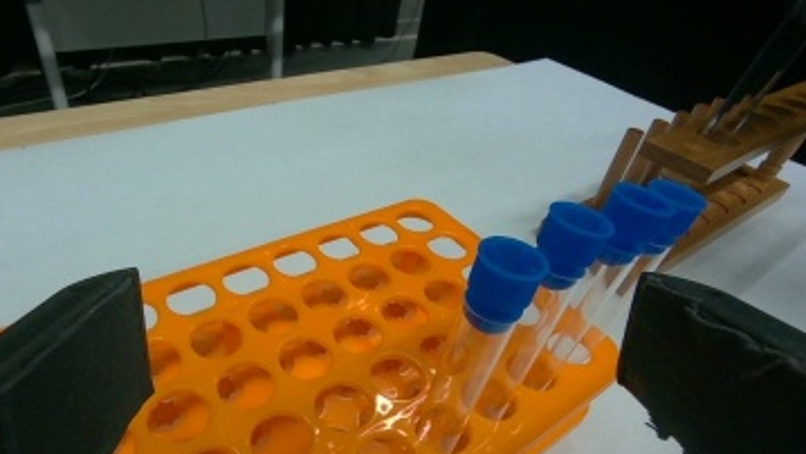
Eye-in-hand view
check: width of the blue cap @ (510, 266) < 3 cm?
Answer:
yep
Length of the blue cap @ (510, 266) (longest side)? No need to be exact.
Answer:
2 cm
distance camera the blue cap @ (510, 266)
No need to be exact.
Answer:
11 cm
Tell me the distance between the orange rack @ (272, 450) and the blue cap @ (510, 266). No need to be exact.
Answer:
9 cm
